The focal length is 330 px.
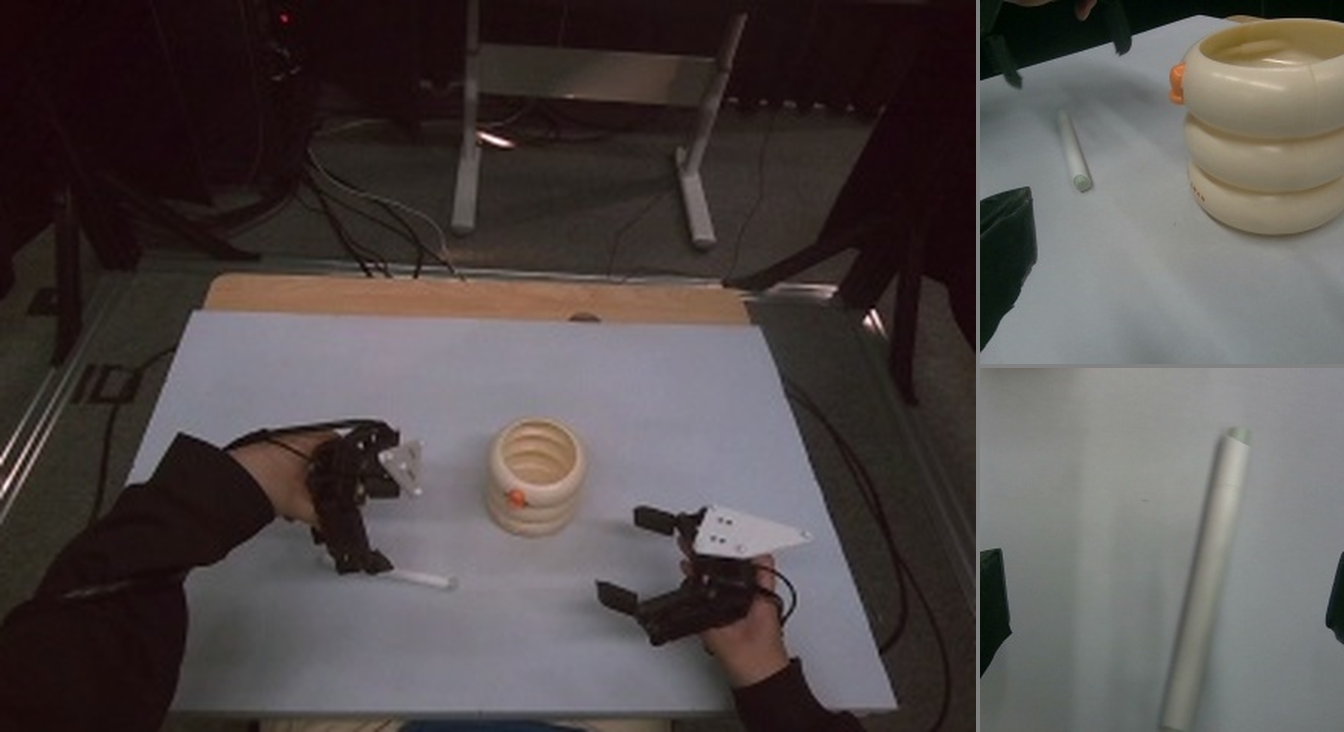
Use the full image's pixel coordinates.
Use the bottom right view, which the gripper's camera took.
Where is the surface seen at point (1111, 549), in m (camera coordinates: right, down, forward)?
(-0.025, 0.000, 0.161)

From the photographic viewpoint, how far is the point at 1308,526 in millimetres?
169

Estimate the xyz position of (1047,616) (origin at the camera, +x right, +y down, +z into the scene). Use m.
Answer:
(-0.057, 0.033, 0.159)

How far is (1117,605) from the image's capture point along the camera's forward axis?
0.161 metres

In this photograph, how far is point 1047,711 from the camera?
0.519 feet

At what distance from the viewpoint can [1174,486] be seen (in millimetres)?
164

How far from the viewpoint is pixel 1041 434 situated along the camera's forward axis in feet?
0.523

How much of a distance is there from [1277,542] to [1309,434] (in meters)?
0.057

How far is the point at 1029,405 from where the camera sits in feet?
0.522

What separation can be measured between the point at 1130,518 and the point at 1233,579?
0.194ft

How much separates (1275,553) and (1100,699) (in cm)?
11.2

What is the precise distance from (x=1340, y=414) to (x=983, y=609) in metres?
0.181

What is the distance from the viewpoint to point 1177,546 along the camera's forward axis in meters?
0.164

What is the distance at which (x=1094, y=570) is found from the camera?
16.1 cm
